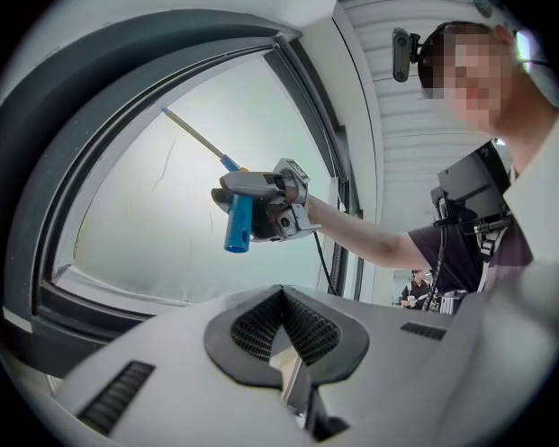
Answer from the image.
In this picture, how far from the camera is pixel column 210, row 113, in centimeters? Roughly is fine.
21 centimeters.
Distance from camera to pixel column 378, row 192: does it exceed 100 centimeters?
Yes.
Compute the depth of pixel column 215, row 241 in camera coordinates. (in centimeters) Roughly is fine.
25 centimeters.
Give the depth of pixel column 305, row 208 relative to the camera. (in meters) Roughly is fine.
0.25 meters.
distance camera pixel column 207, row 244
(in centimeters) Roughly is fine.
24 centimeters.
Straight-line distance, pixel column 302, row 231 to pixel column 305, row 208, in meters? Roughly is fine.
0.05 meters.
